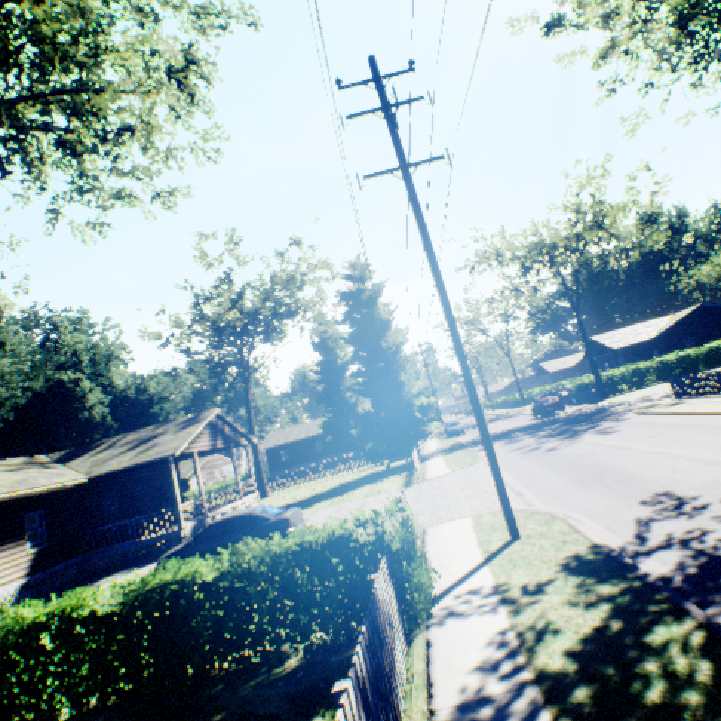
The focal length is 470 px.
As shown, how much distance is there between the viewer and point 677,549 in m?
7.33

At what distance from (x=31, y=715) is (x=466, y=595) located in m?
7.52

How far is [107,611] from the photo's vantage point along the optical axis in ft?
25.1

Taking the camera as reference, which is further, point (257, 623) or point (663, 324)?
point (663, 324)

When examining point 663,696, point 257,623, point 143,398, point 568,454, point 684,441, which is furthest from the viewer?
point 143,398

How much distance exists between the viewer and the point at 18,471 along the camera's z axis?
954 inches

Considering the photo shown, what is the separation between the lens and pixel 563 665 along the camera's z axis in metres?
5.18

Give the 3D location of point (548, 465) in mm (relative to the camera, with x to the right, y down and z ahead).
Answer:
(7208, 3960, 17827)

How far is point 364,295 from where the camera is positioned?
117ft

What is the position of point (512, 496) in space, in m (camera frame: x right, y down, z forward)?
(4.66, 4.09, 14.32)

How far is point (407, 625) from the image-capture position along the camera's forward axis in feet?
23.8

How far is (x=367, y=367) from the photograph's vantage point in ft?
117

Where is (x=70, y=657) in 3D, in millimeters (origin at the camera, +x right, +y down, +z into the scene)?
(-4336, 4468, 7801)

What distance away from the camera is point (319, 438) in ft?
224

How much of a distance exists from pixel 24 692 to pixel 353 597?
5243mm

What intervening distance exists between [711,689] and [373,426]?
30100 millimetres

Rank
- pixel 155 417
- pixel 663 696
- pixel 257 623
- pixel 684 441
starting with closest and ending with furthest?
pixel 663 696, pixel 257 623, pixel 684 441, pixel 155 417

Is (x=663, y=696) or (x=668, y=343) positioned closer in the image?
(x=663, y=696)

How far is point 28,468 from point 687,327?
58.6m

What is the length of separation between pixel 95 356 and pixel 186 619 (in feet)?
182

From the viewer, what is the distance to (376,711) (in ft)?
14.1

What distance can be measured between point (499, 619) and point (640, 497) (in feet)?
19.2

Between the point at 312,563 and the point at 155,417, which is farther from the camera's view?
the point at 155,417
